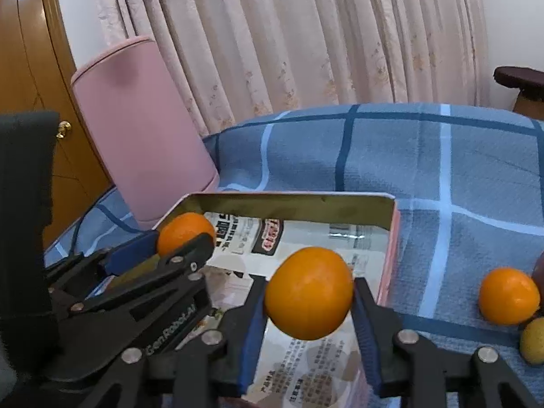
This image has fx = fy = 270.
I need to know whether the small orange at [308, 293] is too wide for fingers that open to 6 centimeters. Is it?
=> nope
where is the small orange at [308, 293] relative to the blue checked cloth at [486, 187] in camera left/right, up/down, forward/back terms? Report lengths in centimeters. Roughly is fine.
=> 16 centimeters left, 6 centimeters down, 11 centimeters back
